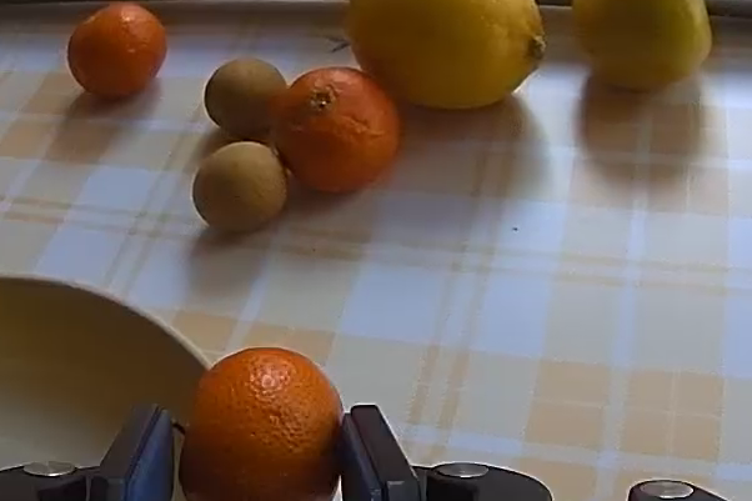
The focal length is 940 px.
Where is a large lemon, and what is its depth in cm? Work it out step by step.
Position in the image: (441, 21)
Edges: (346, 25), (542, 25)
Apparent span = 542 - 346 = 196 px
True span ≈ 6.2 cm
Distance = focal length * true span / apparent span = 940 * 6.2 / 196 = 29.7 cm
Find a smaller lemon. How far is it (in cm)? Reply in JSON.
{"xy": [636, 10], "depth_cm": 26.6}
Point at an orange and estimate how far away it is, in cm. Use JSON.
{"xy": [261, 467], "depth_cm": 12.9}
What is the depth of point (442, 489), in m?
0.098
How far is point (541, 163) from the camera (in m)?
0.280
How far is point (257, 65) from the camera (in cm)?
31.2
